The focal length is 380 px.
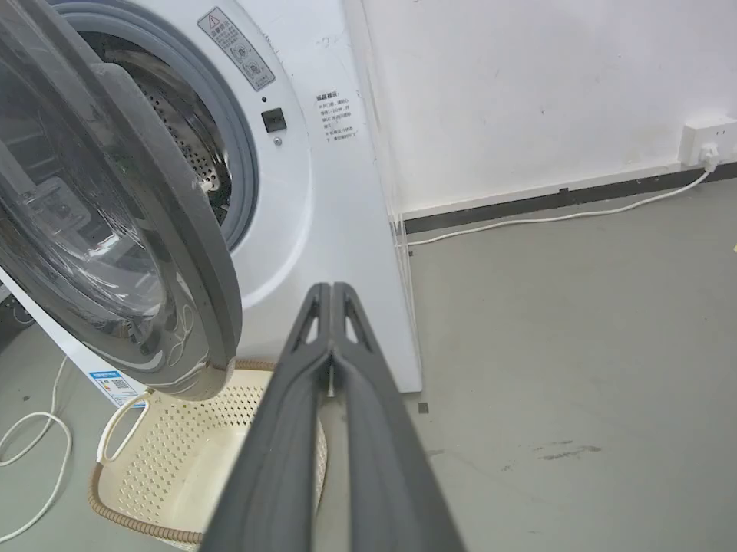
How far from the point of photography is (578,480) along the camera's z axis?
0.515 meters

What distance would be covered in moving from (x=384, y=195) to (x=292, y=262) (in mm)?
148

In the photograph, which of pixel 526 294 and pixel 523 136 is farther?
pixel 523 136

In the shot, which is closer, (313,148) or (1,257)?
(313,148)

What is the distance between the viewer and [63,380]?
87.6 centimetres

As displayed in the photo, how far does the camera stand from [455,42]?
2.623 feet

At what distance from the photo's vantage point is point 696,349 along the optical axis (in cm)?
62.7

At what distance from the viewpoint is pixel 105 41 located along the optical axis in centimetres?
34.7

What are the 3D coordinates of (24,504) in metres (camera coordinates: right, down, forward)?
(-0.640, 0.432, 0.606)

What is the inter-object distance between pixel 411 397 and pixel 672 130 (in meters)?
0.849

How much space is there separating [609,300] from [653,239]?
0.222m

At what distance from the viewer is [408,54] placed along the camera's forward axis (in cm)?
81.5

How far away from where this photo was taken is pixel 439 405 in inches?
25.16

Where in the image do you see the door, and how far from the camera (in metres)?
(203, 254), 0.234 metres

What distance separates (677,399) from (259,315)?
0.611 m

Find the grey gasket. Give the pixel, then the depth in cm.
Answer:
[243, 176], 42.5 cm

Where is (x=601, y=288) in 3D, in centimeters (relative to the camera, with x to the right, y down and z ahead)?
(44.3, 2.4, 76.9)

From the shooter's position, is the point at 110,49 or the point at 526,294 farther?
the point at 526,294

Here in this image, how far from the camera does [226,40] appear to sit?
0.344 m
